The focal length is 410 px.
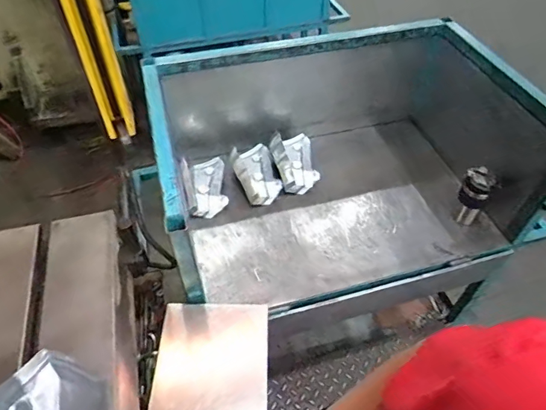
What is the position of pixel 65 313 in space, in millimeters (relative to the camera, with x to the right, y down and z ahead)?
(-333, 174, 661)

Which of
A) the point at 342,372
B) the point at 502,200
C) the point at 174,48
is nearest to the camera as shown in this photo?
the point at 502,200

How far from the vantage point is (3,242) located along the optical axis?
778 millimetres

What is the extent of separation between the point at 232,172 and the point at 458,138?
0.795 meters

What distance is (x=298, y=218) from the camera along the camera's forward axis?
1.251 m

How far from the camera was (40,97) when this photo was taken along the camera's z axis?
222.6 cm

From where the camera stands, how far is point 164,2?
180.5cm

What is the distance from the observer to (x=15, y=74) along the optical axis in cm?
213.5

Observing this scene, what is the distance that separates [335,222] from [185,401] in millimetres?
685

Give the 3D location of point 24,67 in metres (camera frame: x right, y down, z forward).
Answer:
(-1.274, -0.706, 2.113)

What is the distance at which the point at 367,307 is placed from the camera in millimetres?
1568

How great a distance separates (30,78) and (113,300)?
6.390 feet

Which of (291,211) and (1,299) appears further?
(291,211)

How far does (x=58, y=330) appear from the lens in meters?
0.647

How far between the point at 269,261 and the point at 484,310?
3.192ft

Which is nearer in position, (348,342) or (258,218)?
(258,218)

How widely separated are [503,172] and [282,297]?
2.642 ft

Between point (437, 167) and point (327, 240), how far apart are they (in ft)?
2.019

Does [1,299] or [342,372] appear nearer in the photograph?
[1,299]

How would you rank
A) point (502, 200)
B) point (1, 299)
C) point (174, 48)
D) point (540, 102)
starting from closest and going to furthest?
point (1, 299), point (540, 102), point (502, 200), point (174, 48)

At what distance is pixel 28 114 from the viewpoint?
7.374 feet

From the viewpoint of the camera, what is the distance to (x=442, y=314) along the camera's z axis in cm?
162.5

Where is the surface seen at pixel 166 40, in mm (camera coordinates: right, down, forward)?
(-489, -750, 1883)
